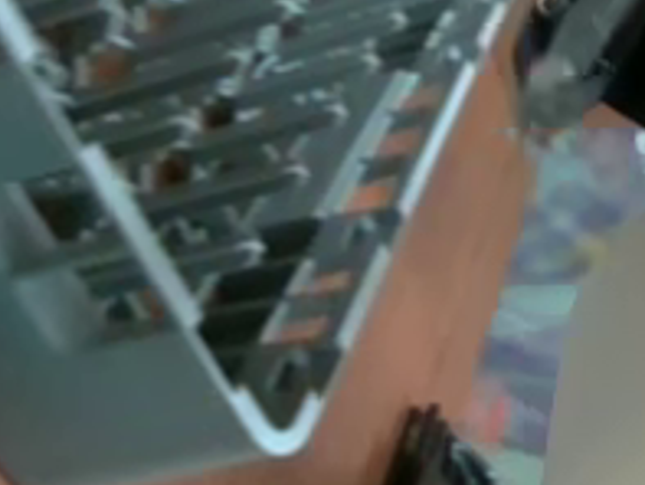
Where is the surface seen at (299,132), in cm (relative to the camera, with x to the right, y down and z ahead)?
(-0.9, -5.3, 53.3)

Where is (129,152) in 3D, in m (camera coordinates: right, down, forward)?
(-0.079, -0.038, 0.477)

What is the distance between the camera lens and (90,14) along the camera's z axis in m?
0.46

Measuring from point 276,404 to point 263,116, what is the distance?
0.20 meters

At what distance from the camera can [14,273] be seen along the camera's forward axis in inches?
13.84

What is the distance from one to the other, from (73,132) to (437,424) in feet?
1.29

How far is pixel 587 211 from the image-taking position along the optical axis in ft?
3.30

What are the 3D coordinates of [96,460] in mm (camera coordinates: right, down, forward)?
(-76, 76, 390)

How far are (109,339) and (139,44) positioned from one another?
0.608 ft

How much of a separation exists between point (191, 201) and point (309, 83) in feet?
0.38

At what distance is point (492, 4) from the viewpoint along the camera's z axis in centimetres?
65.9

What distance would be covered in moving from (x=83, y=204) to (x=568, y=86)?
0.643ft

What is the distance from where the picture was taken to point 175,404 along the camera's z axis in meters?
0.36

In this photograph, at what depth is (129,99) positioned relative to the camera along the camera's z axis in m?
0.48

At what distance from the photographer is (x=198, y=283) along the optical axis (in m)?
0.47

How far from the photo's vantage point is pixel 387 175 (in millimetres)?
524

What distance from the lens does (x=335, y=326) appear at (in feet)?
1.37
